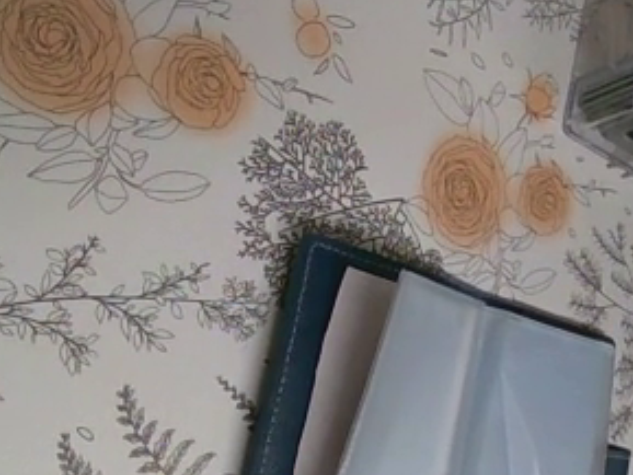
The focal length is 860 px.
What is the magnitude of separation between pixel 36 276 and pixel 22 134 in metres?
0.036

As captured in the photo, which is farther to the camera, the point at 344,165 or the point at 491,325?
the point at 491,325

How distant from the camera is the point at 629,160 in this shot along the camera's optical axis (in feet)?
1.148

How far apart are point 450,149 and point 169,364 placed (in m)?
0.125

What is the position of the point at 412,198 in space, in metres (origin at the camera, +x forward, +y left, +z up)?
(0.287, -0.032, 0.013)

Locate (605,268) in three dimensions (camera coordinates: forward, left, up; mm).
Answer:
(344, -117, -13)

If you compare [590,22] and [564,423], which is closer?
[564,423]

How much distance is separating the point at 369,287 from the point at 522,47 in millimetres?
122

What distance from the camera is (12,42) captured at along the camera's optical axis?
0.698 feet

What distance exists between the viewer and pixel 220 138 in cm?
24.5

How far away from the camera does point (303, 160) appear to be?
262mm

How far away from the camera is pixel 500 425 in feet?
0.954

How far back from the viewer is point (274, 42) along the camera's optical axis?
258mm

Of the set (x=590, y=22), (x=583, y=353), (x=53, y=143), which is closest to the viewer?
(x=53, y=143)

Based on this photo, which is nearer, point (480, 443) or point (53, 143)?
point (53, 143)

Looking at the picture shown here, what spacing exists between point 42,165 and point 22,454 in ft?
0.237

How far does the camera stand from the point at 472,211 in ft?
0.992

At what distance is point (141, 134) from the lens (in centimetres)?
23.1

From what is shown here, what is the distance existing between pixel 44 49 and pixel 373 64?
10.7 cm

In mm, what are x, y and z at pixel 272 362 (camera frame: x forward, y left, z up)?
(248, 13, -36)

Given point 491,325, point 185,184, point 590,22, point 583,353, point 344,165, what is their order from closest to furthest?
1. point 185,184
2. point 344,165
3. point 491,325
4. point 583,353
5. point 590,22

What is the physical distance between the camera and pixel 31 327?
0.212 meters

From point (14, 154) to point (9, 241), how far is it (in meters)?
0.022
